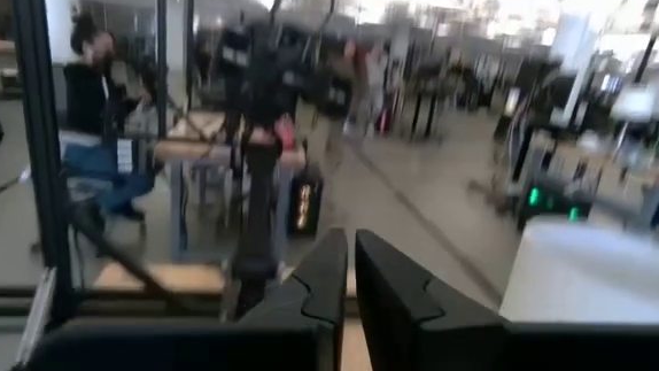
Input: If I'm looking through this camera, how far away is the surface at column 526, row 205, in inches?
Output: ~148.6 in
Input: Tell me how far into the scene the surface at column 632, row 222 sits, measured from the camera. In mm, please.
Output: ~3044 mm
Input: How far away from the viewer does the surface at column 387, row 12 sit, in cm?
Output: ~471.4 cm
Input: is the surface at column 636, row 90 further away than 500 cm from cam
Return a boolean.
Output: false
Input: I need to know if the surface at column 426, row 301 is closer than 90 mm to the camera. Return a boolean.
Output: true
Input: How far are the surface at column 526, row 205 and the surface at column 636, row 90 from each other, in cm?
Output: ~131.3 cm
